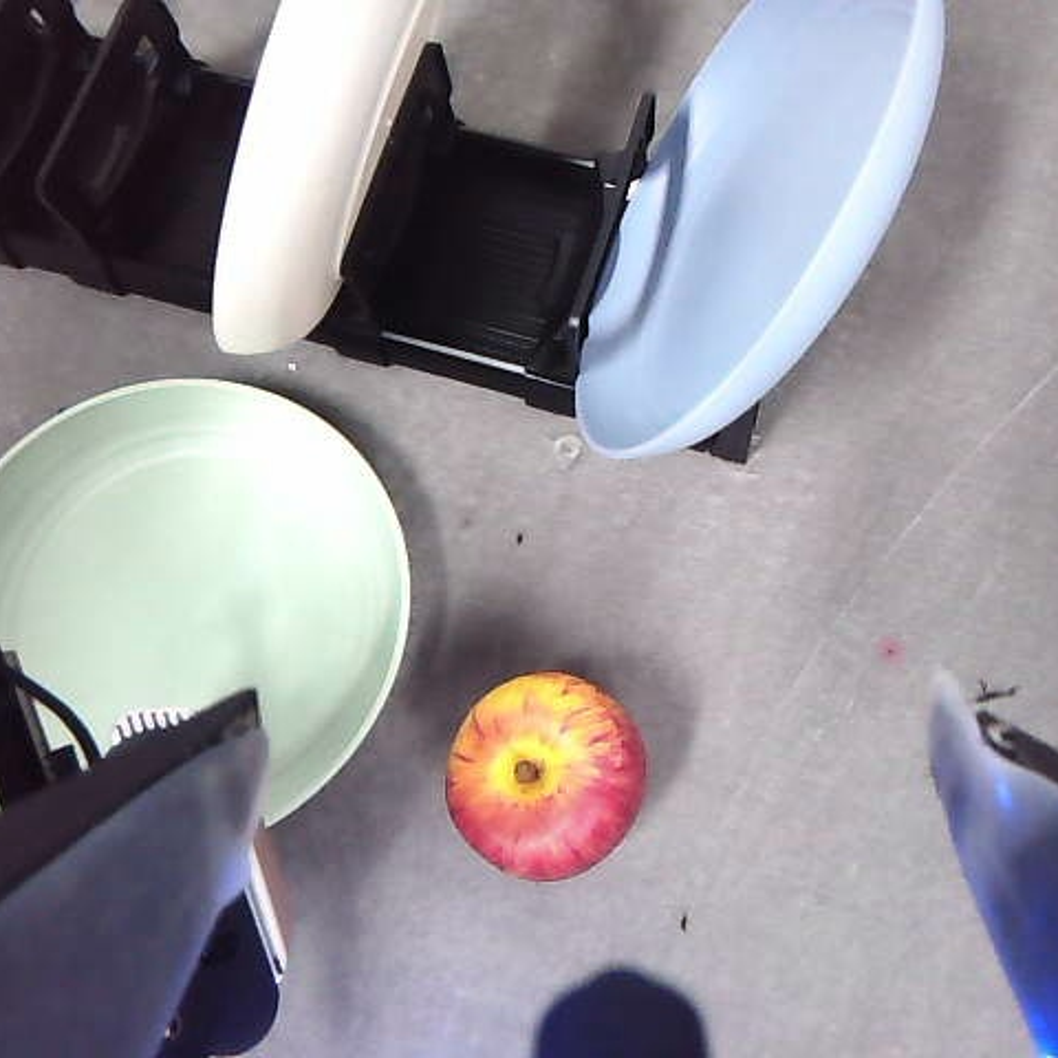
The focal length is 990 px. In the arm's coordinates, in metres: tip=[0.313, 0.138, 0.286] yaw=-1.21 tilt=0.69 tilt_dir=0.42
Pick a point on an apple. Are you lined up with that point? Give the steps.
Apple: pixel (547, 772)
Going straight down, the gripper lands at: (630, 796)
Offset right in the image ≈ -0.028 m
Offset up in the image ≈ 0.007 m
Image right, in the arm's axes = (cos(yaw), sin(yaw)) = (cos(-1.21), sin(-1.21)) = (0.353, -0.936)
Image up, in the arm's axes = (-sin(yaw), cos(yaw)) = (0.936, 0.353)
Move = offset right × image right + offset up × image up = -0.028 × (0.353, -0.936) + 0.007 × (0.936, 0.353) = (-0.003, 0.029) m
Goal = tip + move = (0.313, 0.138) + (-0.003, 0.029) = (0.310, 0.167) m
Length of the move = √((-0.003)² + 0.029²) = 0.029 m
Lined up (within 0.02 m)? 0.029 ≥ 0.02, so no
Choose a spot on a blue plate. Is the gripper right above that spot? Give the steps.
Blue plate: pixel (765, 210)
Going straight down, the gripper lands at: (630, 796)
Offset right in the image ≈ 0.050 m
Offset up in the image ≈ 0.209 m
Image right, in the arm's axes = (cos(yaw), sin(yaw)) = (cos(-1.21), sin(-1.21)) = (0.353, -0.936)
Image up, in the arm's axes = (-sin(yaw), cos(yaw)) = (0.936, 0.353)
Move = offset right × image right + offset up × image up = 0.050 × (0.353, -0.936) + 0.209 × (0.936, 0.353) = (0.213, 0.027) m
Goal = tip + move = (0.313, 0.138) + (0.213, 0.027) = (0.526, 0.165) m
Length of the move = √(0.213² + 0.027²) = 0.215 m
Lined up (within 0.02 m)? 0.215 ≥ 0.02, so no
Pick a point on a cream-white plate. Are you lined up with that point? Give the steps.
Cream-white plate: pixel (314, 166)
Going straight down, the gripper lands at: (630, 796)
Offset right in the image ≈ -0.090 m
Offset up in the image ≈ 0.170 m
Image right, in the arm's axes = (cos(yaw), sin(yaw)) = (cos(-1.21), sin(-1.21)) = (0.353, -0.936)
Image up, in the arm's axes = (-sin(yaw), cos(yaw)) = (0.936, 0.353)
Move = offset right × image right + offset up × image up = -0.090 × (0.353, -0.936) + 0.170 × (0.936, 0.353) = (0.127, 0.144) m
Goal = tip + move = (0.313, 0.138) + (0.127, 0.144) = (0.440, 0.282) m
Length of the move = √(0.127² + 0.144²) = 0.192 m
Lined up (within 0.02 m)? 0.192 ≥ 0.02, so no
